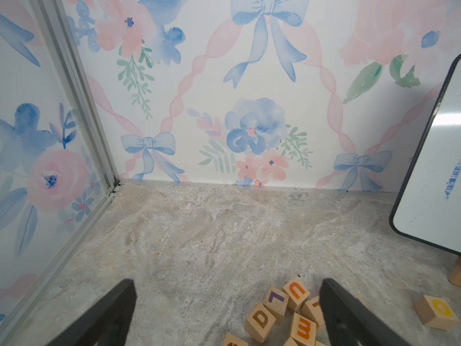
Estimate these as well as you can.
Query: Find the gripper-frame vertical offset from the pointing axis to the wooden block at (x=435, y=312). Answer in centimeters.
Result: Shift 19.8 cm down.
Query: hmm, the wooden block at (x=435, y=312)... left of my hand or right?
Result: My answer: right.
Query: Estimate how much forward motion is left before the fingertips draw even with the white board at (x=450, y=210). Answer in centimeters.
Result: That'd be 20.4 cm.
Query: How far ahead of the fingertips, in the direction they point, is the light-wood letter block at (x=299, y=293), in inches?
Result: About 4.8 in along the axis.
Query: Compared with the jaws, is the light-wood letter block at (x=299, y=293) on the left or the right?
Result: Right!
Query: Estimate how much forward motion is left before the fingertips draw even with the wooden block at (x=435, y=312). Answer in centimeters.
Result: I'd say 10.0 cm.
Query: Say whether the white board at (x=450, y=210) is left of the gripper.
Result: no
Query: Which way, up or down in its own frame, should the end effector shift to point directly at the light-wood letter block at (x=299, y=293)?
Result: Move down.
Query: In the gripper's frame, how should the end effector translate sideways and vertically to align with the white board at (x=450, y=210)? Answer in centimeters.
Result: It's 37.5 cm right and 10.7 cm down in the gripper's frame.
